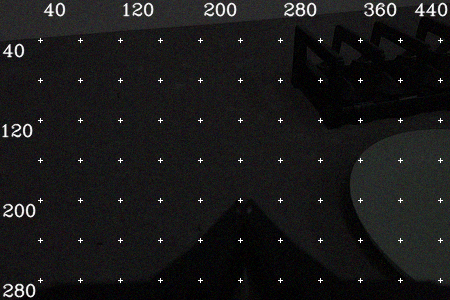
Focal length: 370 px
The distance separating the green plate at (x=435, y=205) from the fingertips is 211 millimetres.
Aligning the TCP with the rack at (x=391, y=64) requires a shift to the right.
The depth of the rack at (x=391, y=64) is 484 millimetres.
